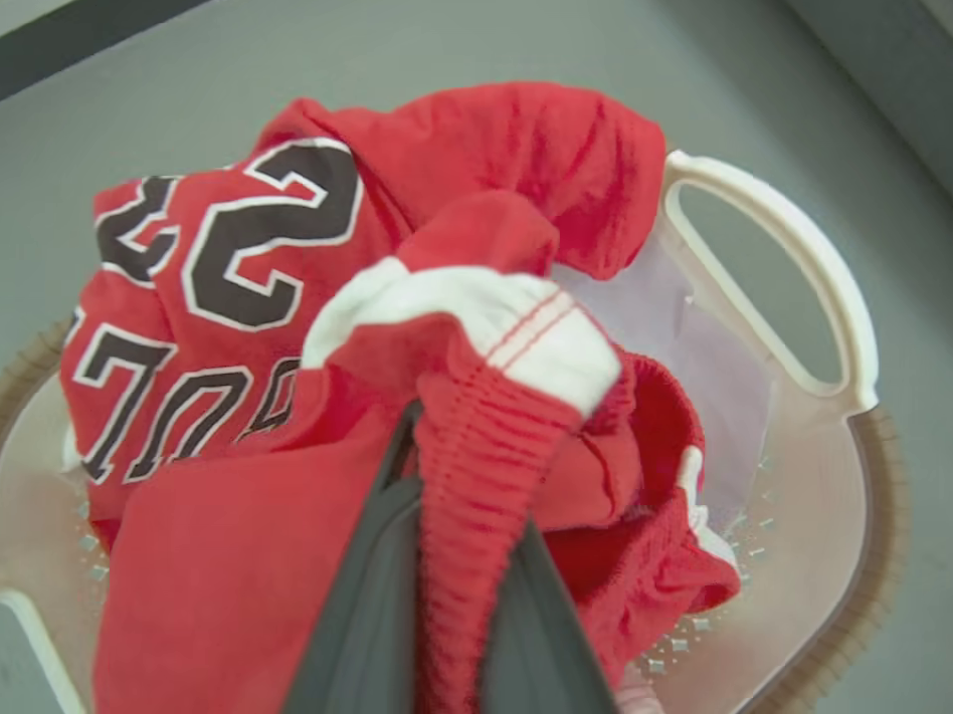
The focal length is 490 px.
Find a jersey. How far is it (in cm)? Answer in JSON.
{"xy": [236, 243], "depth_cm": 16.1}
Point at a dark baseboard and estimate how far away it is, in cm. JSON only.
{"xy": [93, 22], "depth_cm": 34.5}
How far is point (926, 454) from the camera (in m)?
0.31
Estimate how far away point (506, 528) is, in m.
0.07
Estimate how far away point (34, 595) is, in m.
0.16
